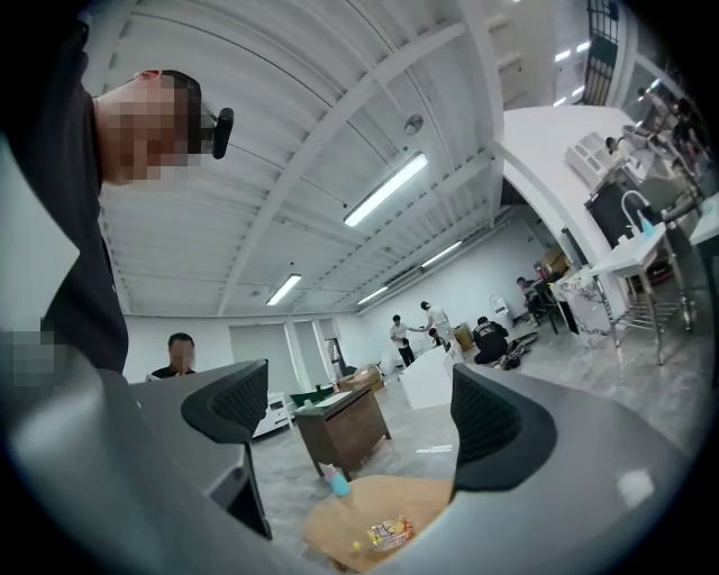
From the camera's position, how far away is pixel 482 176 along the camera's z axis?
236.9 cm

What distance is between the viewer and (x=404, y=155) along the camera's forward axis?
1714 mm

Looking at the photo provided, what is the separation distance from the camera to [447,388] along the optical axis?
6.164 ft

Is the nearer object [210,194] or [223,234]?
[210,194]

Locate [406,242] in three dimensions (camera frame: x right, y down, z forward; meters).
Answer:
(1.109, -0.894, 3.694)

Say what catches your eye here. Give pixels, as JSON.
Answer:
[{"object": "snack packet", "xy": [387, 530]}]

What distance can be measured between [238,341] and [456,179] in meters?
5.308

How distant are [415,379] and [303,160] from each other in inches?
115.53

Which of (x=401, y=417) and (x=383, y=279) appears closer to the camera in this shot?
(x=401, y=417)

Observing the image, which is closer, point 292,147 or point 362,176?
point 292,147

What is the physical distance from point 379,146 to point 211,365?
4.627 metres

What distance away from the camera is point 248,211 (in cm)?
165.9

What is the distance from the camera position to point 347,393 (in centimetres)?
161.0

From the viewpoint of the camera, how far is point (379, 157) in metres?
1.663

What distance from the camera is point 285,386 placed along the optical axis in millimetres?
3581

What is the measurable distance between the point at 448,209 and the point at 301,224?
259.8 centimetres

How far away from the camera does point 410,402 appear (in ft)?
7.072

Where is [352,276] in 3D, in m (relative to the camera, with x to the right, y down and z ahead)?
(-0.122, -0.120, 4.290)
